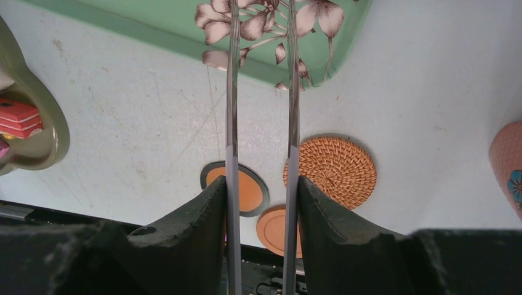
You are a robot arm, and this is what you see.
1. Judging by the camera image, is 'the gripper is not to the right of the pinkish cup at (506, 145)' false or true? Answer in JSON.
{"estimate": "true"}
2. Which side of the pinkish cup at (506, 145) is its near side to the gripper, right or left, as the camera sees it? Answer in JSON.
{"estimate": "left"}
